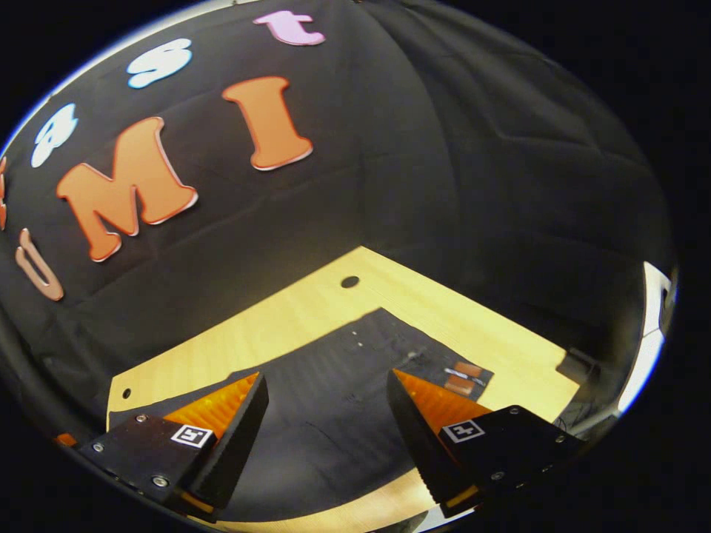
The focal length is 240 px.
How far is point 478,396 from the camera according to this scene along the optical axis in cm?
29.1

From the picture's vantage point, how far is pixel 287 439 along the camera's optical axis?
0.27 meters

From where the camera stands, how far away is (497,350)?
1.176 ft

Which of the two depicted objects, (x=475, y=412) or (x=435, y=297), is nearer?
(x=475, y=412)

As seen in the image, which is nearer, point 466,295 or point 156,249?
point 156,249

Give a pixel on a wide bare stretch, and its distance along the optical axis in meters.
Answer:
[258,318], 0.572 meters

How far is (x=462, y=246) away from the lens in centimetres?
78.9

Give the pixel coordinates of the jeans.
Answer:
[332, 385]

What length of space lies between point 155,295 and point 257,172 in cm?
43.7

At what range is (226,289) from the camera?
55.5 centimetres

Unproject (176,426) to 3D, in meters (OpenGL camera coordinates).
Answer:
(-0.068, -0.074, -0.053)

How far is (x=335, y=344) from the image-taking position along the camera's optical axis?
17.69 inches

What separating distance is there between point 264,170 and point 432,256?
68.5 cm

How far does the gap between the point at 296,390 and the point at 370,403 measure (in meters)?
0.14

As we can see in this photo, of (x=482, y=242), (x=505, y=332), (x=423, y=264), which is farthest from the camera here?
(x=423, y=264)

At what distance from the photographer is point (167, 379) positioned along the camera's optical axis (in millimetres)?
421

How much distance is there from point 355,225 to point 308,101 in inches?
16.45

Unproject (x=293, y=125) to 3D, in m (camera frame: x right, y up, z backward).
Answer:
(-0.129, 0.376, -0.451)

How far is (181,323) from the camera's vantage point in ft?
1.69
